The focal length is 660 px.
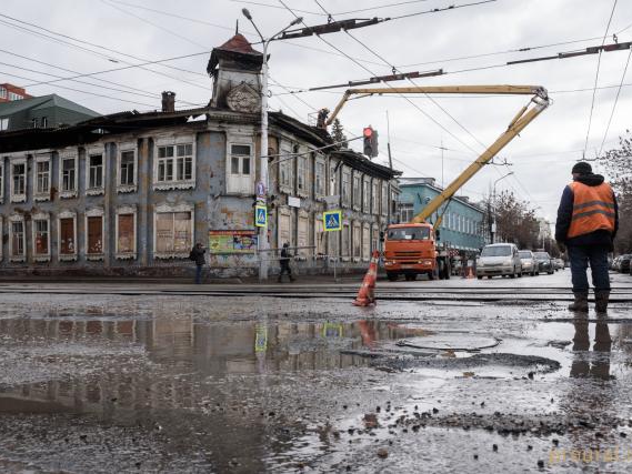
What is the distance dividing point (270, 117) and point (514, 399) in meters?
30.5

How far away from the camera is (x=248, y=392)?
3719mm

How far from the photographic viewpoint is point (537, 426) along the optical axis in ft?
9.44

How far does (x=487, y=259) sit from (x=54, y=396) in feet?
113

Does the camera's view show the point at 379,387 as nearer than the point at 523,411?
No

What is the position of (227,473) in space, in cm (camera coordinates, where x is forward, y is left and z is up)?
(233, 31, -83)

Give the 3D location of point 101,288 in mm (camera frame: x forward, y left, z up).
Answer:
(19833, 6394, -1524)

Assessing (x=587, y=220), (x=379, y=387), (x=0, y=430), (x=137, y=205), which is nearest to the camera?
(x=0, y=430)

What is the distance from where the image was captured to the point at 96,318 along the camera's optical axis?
8659mm

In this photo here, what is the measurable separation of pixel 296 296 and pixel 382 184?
39.9 metres

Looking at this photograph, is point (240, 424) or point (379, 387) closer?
point (240, 424)

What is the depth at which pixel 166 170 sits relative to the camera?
3373 centimetres

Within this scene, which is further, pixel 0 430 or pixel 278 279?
pixel 278 279

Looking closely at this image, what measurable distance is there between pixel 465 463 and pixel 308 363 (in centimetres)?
242

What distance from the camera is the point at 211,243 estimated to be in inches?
1260

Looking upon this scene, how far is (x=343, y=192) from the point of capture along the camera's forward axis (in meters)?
44.2

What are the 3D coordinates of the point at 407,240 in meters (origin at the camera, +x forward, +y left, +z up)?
(30.87, -4.23, -0.15)

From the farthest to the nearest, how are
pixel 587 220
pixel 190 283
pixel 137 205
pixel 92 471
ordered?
pixel 137 205 → pixel 190 283 → pixel 587 220 → pixel 92 471

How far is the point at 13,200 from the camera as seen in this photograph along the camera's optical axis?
3889 cm

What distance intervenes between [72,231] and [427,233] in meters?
19.5

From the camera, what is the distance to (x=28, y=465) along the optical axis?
8.01ft

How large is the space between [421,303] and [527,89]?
70.2 feet

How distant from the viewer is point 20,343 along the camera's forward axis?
19.8ft
